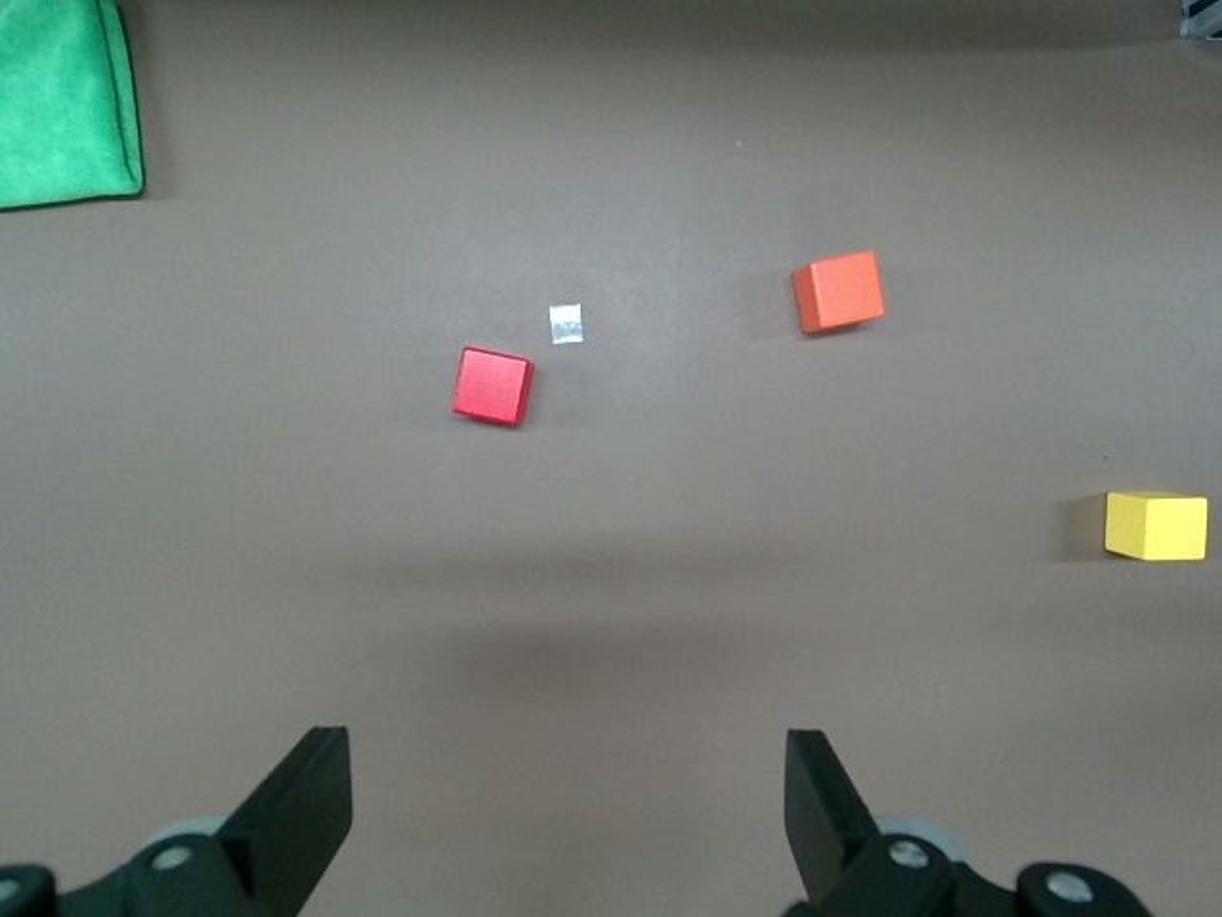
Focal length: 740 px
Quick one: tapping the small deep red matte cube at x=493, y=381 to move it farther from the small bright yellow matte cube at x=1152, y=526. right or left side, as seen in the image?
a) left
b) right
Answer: b) right
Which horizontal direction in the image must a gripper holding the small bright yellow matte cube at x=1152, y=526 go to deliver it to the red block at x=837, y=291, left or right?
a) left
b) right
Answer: a) left
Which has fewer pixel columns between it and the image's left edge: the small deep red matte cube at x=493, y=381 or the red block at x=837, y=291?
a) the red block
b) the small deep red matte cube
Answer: b) the small deep red matte cube
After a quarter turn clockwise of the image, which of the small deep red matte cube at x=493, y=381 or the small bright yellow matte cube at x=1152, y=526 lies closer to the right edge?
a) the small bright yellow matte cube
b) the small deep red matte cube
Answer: b) the small deep red matte cube
